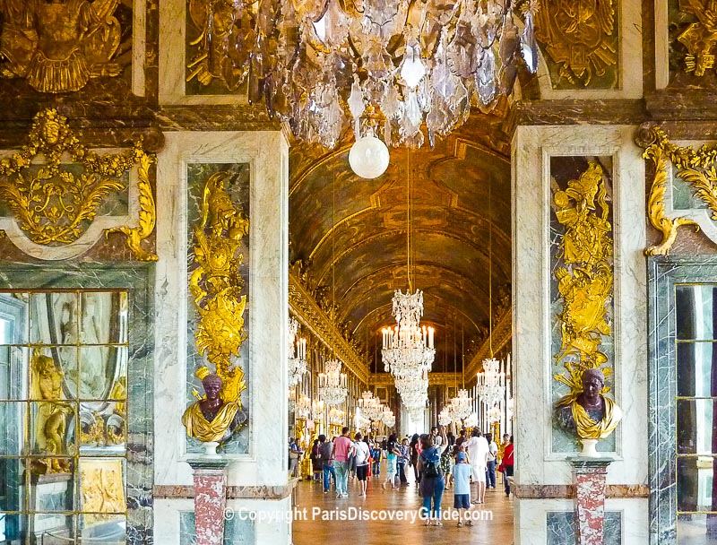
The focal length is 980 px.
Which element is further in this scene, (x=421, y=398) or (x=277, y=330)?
(x=421, y=398)

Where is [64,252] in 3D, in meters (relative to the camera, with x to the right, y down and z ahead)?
(-2.89, -0.20, 9.66)

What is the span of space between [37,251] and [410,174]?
11774 mm

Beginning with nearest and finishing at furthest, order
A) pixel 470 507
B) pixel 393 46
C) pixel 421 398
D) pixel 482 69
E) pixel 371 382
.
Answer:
1. pixel 482 69
2. pixel 393 46
3. pixel 470 507
4. pixel 421 398
5. pixel 371 382

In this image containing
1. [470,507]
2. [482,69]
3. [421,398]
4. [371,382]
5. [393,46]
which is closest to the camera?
[482,69]

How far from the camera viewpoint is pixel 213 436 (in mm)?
9305

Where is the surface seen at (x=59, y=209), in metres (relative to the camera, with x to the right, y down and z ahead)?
(-2.95, -0.62, 9.69)

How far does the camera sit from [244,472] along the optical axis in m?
9.42

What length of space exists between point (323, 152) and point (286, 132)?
7031 mm

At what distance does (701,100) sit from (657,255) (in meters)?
1.56

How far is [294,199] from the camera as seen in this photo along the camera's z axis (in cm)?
1852

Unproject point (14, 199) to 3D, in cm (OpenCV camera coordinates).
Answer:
(-338, -72, 965)

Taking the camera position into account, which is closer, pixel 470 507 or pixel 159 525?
pixel 159 525

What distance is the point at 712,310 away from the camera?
9.61 m

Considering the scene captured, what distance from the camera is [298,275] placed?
22203 mm

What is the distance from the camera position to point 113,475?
31.8 ft

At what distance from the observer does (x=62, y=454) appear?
972 centimetres

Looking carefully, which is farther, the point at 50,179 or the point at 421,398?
the point at 421,398

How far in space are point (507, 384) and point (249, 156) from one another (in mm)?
20377

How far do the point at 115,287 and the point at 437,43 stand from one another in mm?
4334

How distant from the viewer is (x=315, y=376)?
2791 centimetres

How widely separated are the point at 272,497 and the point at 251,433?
64 cm

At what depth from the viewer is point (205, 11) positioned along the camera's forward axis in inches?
374
